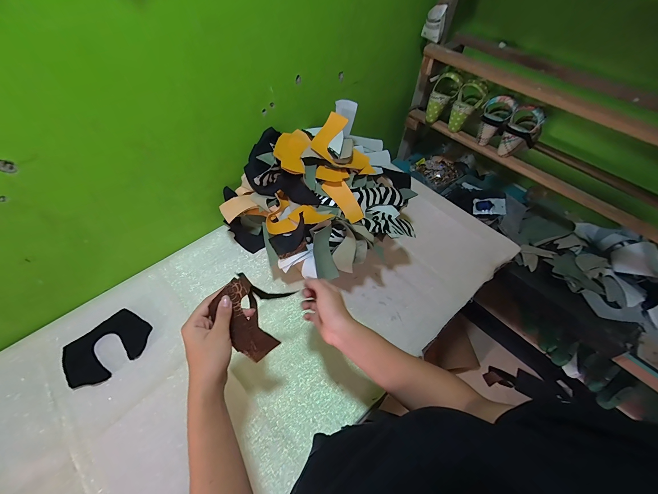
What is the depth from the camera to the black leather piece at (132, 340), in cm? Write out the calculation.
Edge pixels: (65, 379), (150, 324)
Actual span across the line of sight ≈ 21.4 cm
Span in the image = sqrt((150 - 65)^2 + (379 - 324)^2) = 101 px
Focal length ≈ 280 px
Distance from the camera = focal length * actual span / span in the image = 280 * 21.4 / 101 = 59.3 cm
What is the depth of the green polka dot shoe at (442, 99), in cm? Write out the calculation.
Edge pixels: (453, 71), (427, 123)
Actual span across the line of sight ≈ 18.8 cm
Span in the image = sqrt((453 - 427)^2 + (123 - 71)^2) = 58 px
Distance from the camera = focal length * actual span / span in the image = 280 * 18.8 / 58 = 90.8 cm
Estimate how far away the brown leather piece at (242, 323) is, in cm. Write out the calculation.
Edge pixels: (211, 301), (280, 344)
Actual span across the line of sight ≈ 11.5 cm
Span in the image = sqrt((280 - 211)^2 + (344 - 301)^2) = 81 px
Distance from the camera = focal length * actual span / span in the image = 280 * 11.5 / 81 = 39.8 cm
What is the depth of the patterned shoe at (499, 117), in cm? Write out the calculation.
Edge pixels: (508, 95), (478, 144)
Actual span across the line of sight ≈ 17.1 cm
Span in the image = sqrt((508 - 478)^2 + (144 - 95)^2) = 57 px
Distance from the camera = focal length * actual span / span in the image = 280 * 17.1 / 57 = 84.0 cm
